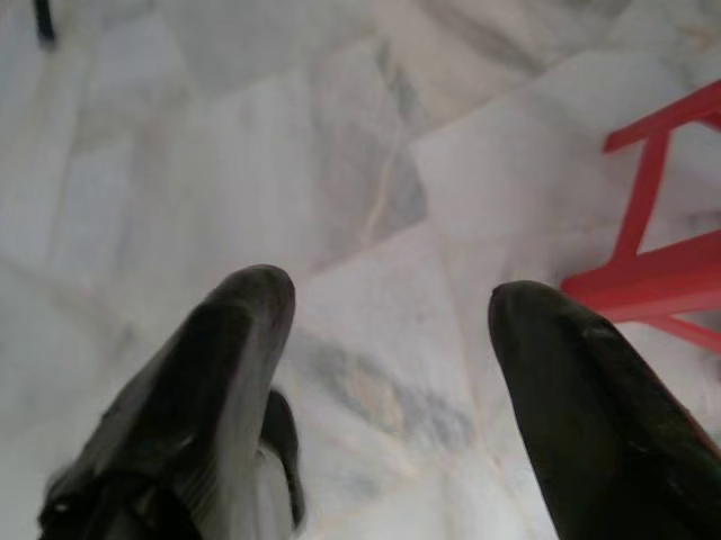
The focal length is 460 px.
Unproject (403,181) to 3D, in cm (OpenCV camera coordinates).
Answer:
(6.8, -12.8, 72.5)

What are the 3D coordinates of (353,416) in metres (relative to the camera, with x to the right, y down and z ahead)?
(-0.012, 0.215, 0.623)

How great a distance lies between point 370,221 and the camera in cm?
69.3

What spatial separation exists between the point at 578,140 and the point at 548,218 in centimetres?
16.6

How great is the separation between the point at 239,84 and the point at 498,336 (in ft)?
2.547

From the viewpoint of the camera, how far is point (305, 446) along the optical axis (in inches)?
24.06

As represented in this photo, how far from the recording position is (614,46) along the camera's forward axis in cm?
83.9

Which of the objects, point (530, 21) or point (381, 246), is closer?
point (381, 246)

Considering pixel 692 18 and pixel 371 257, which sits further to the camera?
pixel 692 18

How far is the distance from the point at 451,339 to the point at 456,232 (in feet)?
0.560

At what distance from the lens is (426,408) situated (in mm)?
633

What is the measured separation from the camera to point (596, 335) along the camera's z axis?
6.9 centimetres

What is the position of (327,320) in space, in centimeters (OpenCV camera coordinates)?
(-4.9, 8.5, 65.2)

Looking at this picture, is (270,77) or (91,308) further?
(270,77)

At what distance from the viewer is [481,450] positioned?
24.66 inches

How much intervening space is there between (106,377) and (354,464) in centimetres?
36.5

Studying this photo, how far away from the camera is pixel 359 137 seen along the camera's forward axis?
0.735m

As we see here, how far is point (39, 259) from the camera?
2.145ft

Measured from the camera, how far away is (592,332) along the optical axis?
0.227 feet

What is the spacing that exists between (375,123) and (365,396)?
0.433 m

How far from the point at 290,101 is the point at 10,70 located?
0.498 meters
